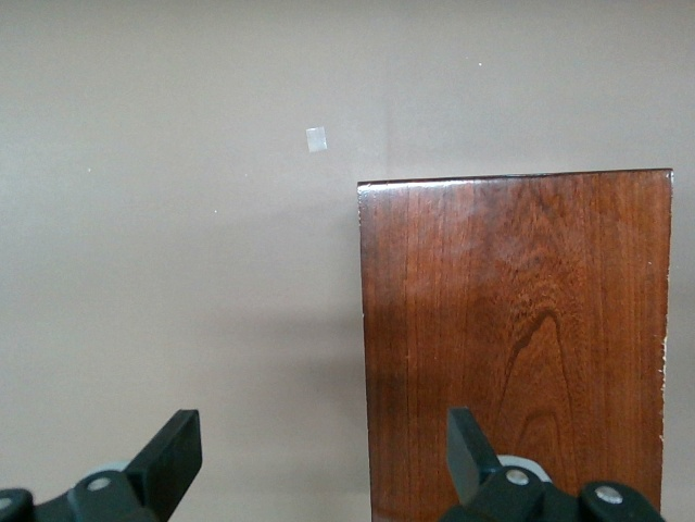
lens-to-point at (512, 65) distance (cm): 52.6
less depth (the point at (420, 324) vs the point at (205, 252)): point at (420, 324)
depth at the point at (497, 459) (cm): 11.5
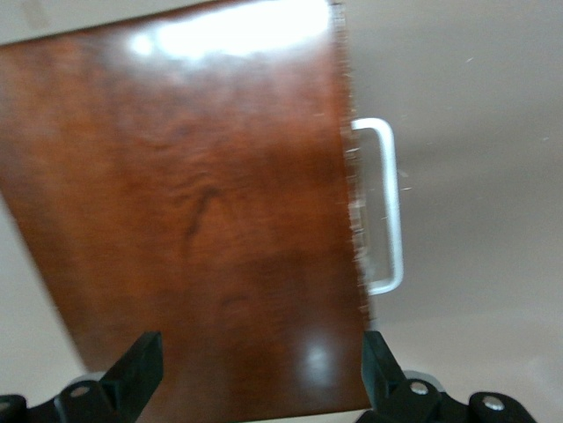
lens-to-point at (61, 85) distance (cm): 22.0
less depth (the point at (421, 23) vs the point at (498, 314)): point at (421, 23)
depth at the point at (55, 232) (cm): 25.7
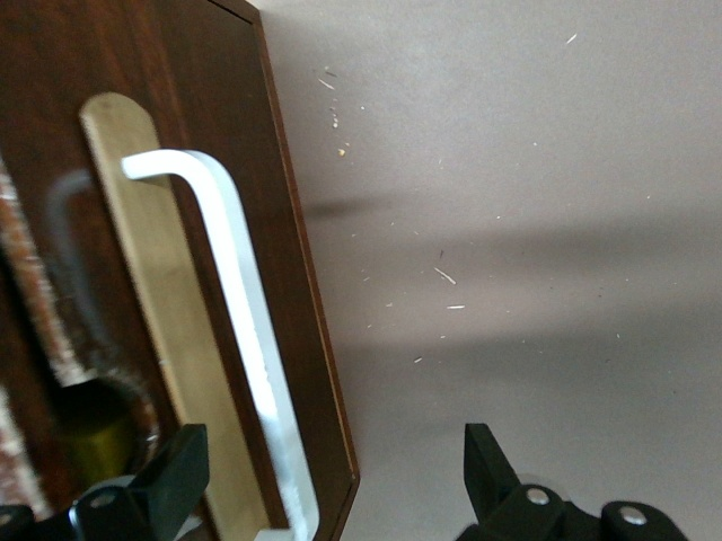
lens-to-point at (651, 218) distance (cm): 24.3
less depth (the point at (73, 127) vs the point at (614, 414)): point at (73, 127)
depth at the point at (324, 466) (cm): 27.8
